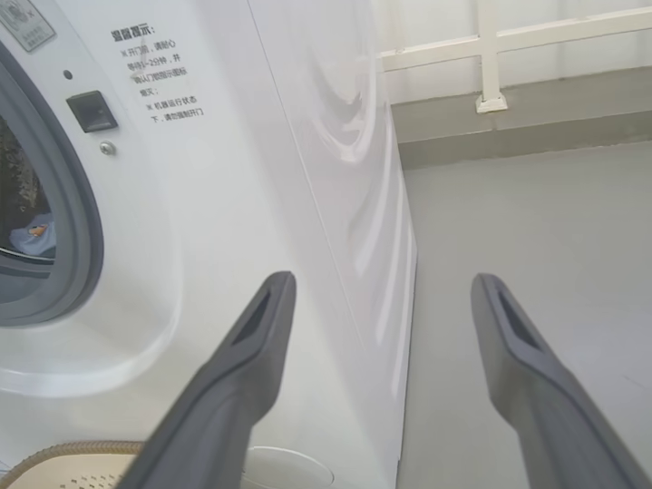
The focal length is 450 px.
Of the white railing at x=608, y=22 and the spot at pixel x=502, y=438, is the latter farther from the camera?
no
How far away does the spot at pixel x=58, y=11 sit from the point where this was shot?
20.3 centimetres
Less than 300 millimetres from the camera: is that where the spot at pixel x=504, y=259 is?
no
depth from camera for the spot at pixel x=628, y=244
65.6 centimetres
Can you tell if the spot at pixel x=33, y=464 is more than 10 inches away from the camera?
yes
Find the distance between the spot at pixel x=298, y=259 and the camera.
27.4 centimetres
